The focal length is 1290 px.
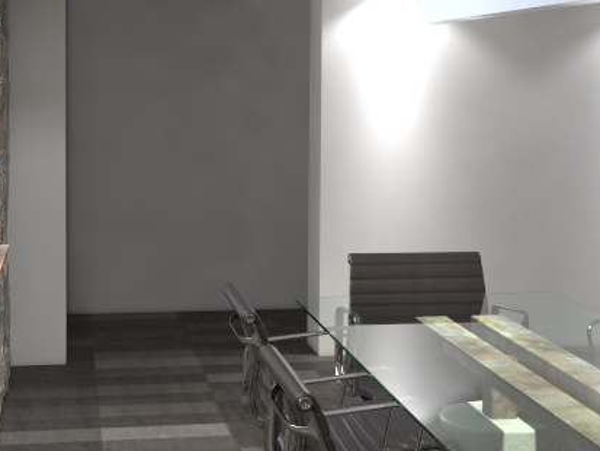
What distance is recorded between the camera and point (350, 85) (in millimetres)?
6611

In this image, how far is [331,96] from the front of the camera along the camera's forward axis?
6602 mm

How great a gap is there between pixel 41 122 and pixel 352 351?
10.8 ft

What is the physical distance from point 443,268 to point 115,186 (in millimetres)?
3692

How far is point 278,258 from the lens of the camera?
8043 millimetres

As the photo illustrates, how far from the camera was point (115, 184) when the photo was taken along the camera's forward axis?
25.6 ft

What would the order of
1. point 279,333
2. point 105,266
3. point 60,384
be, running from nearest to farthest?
point 60,384 < point 279,333 < point 105,266

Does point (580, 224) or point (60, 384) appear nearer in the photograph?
point (60, 384)

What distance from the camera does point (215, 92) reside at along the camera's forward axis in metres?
7.86

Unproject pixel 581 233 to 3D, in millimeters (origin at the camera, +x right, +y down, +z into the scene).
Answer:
(1515, 41, 6926)

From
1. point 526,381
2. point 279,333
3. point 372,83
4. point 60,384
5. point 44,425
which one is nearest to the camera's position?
point 526,381

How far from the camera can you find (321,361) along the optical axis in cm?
662

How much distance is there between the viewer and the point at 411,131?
6.69m

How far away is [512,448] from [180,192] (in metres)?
5.45

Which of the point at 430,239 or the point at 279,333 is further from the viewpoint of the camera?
the point at 279,333

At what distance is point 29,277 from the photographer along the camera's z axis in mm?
6439

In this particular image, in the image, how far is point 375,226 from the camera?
672cm

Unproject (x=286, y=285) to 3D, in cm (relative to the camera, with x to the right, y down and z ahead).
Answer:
(-8, 37, 808)

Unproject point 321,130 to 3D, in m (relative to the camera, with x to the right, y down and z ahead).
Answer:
(0.11, -0.49, 6.61)

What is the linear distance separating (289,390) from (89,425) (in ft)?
9.77

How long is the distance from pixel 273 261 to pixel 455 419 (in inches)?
207

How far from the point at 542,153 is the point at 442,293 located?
2.54 meters

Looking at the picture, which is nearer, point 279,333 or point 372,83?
point 372,83
